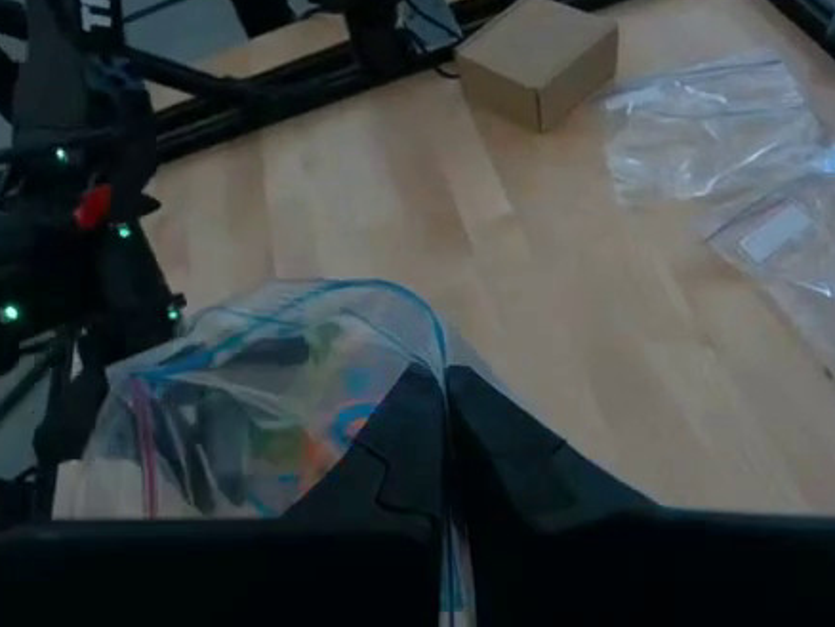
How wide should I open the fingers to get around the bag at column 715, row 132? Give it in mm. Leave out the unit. 162
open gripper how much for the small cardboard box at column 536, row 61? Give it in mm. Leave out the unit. 120
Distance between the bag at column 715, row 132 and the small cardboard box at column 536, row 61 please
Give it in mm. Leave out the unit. 159
